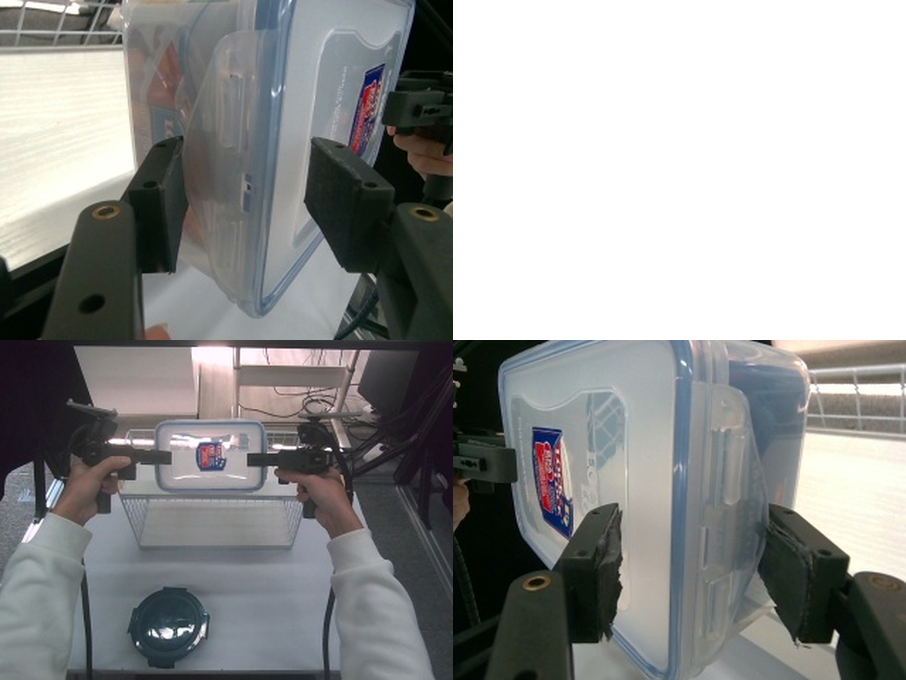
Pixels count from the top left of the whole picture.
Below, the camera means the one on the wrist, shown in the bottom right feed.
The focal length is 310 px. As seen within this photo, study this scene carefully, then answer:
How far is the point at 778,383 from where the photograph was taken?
110 millimetres

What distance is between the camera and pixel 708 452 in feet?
0.275

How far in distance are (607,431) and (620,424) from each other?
1.5 centimetres

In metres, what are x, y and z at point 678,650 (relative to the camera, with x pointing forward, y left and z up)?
(0.097, 0.000, -0.045)

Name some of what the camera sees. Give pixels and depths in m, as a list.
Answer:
- clip (725, 482): 0.089 m
- box (633, 446): 0.100 m

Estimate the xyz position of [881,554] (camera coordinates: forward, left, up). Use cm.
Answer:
(35.2, -22.3, -5.0)

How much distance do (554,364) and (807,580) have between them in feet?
0.529

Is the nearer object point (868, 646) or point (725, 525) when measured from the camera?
point (868, 646)

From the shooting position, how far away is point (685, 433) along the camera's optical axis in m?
0.080

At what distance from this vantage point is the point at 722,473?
3.46 inches

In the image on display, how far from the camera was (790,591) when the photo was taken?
0.284 ft

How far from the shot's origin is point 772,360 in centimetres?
10.5

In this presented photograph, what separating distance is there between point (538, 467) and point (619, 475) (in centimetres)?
11.1

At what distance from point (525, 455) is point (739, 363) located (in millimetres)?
175

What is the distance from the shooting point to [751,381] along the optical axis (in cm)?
9.6

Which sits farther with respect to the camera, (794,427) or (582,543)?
(794,427)

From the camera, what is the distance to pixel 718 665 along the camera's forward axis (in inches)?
14.69

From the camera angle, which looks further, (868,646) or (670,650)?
(670,650)
